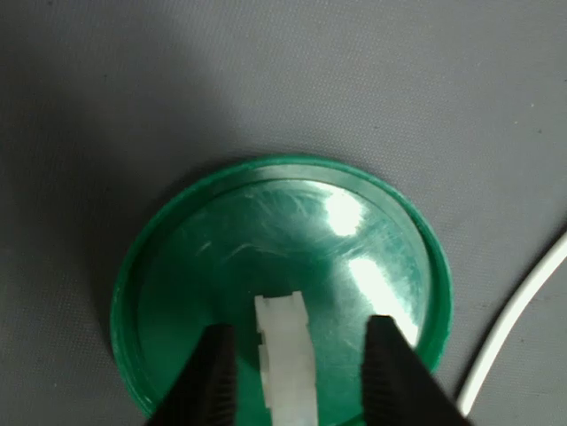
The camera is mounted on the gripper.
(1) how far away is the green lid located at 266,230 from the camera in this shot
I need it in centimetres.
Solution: 12.5
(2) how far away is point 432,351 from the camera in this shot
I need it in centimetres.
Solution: 14.1
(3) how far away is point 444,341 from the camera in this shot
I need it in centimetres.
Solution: 14.0
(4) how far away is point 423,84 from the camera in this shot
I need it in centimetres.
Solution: 12.2
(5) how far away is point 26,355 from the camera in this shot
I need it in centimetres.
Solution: 12.9
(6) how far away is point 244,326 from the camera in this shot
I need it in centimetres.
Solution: 12.9
